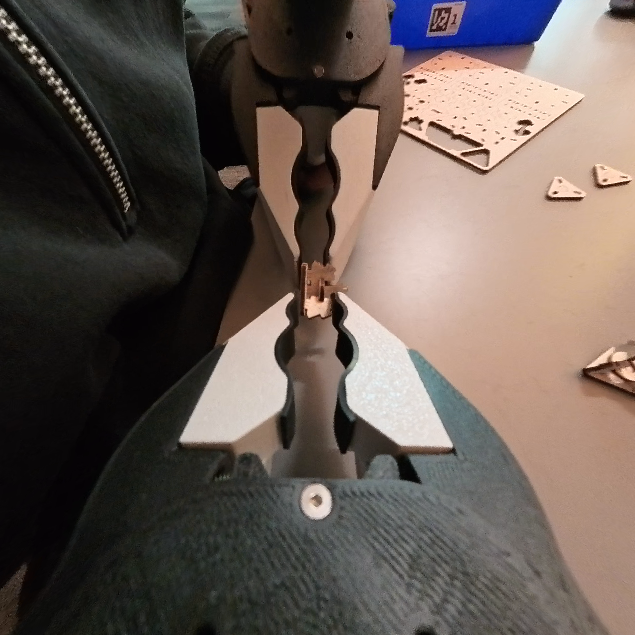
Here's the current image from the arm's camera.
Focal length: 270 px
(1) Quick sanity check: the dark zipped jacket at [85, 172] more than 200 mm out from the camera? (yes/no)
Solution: no
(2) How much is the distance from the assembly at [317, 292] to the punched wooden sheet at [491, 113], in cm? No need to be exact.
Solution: 31
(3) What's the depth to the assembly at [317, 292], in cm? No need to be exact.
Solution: 15
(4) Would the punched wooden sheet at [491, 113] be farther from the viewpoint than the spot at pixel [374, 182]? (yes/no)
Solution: yes
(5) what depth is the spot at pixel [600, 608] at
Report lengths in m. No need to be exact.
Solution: 0.12
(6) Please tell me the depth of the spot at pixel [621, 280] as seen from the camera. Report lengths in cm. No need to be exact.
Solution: 19
